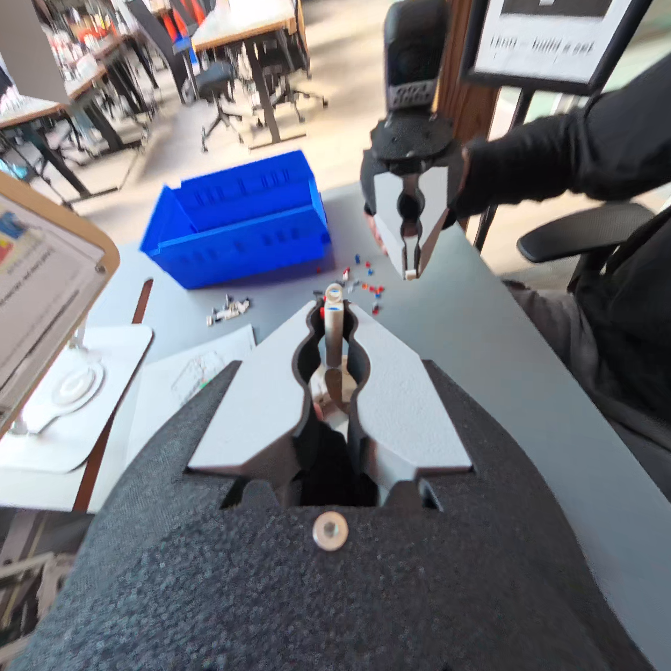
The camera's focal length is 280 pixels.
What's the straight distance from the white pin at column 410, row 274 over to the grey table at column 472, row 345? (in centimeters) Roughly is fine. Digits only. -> 18
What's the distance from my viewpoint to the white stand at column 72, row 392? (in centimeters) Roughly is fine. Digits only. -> 42
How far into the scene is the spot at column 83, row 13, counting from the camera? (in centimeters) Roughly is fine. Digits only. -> 355
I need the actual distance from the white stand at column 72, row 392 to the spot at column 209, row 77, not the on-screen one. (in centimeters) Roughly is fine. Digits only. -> 316
